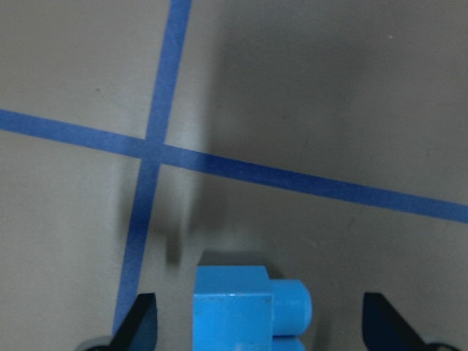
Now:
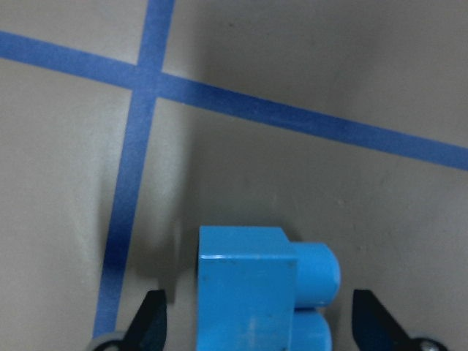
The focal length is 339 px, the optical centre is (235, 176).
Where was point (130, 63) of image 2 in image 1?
[139, 138]
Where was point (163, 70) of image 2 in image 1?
[165, 143]
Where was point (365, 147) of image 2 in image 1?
[332, 198]
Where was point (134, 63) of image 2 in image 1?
[143, 138]
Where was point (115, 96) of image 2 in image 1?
[127, 164]
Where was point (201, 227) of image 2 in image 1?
[197, 266]
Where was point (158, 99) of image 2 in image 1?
[161, 165]
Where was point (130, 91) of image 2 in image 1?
[139, 160]
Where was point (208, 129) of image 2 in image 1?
[202, 187]
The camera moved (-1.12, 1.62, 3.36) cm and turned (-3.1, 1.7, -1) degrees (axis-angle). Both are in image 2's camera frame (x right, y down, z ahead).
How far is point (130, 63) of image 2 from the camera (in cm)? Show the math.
In image 1: (139, 138)
Lens distortion: small
Without the rotation = (139, 138) rotated by (3.1, -1.7, 1) degrees = (128, 117)
Shift in y = 117 - 63 = 54 px
Pixels from centre = 117 - 176 = -59 px
Depth = (focal length × move down - pixels from centre × move ahead) / shift = (339 × 1.62 - (-59) × 3.36) / 54 = (549.18 - (-198.24)) / 54 = 747.42 / 54 = 13.8 cm
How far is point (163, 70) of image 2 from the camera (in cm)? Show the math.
In image 1: (165, 143)
Lens distortion: small
Without the rotation = (165, 143) rotated by (3.1, -1.7, 1) degrees = (155, 123)
Shift in y = 123 - 70 = 53 px
Pixels from centre = 123 - 176 = -53 px
Depth = (focal length × move down - pixels from centre × move ahead) / shift = (339 × 1.62 - (-53) × 3.36) / 53 = (549.18 - (-178.08)) / 53 = 727.26 / 53 = 13.7 cm
